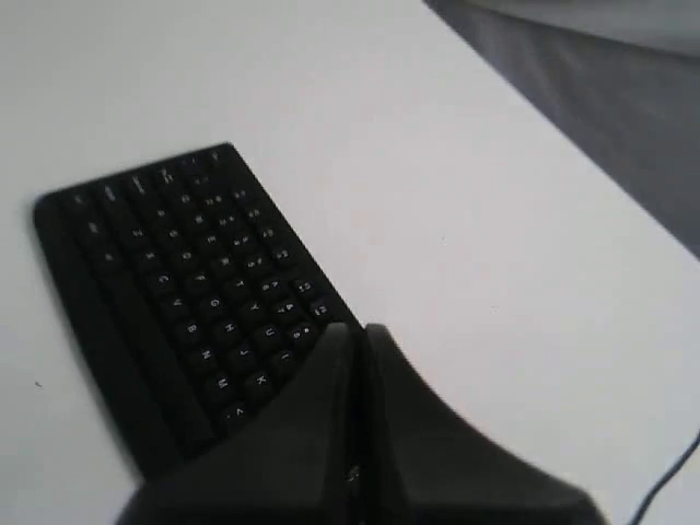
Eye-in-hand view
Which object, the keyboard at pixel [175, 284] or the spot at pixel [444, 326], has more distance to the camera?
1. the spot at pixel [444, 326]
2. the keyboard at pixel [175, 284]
1
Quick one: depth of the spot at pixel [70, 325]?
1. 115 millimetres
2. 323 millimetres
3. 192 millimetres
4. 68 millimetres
2
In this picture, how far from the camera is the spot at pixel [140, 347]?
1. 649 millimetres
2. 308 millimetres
2
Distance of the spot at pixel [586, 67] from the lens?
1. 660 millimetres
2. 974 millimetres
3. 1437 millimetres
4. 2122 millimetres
2
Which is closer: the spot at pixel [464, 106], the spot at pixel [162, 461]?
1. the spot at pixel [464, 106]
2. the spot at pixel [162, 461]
2
